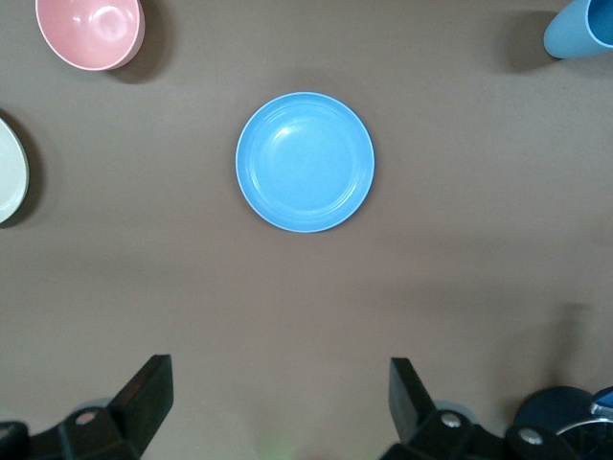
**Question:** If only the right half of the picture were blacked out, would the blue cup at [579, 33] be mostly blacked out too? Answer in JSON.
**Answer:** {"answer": "yes"}

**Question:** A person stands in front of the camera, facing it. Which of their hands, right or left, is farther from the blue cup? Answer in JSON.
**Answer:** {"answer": "right"}

